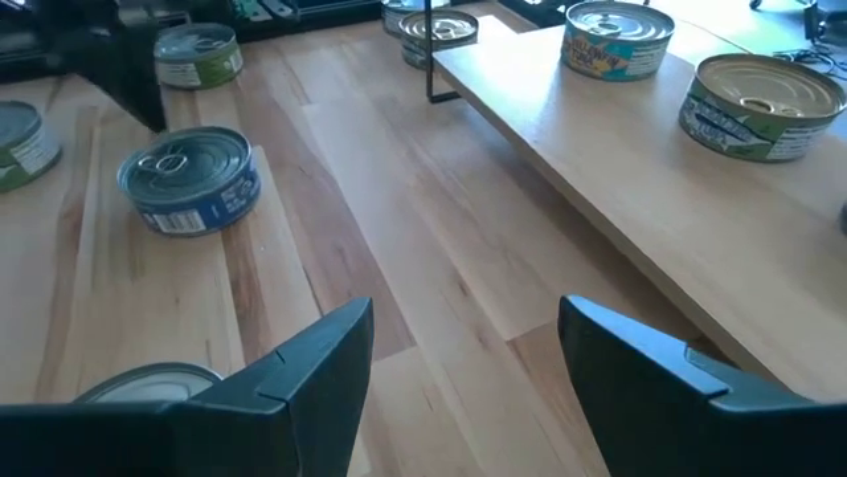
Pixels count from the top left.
Out of reach or not: with a 20 cm straight-line reach from the fingertips, is the green-labelled tin seen at [31, 151] out of reach? yep
To line up with the gripper, should the teal-banded tin seen at [189, 183] travel right or left across the picture? right
Does a forward translation of 8 cm carry the gripper's fingertips past the point level with the teal-banded tin seen at [189, 183]? nope
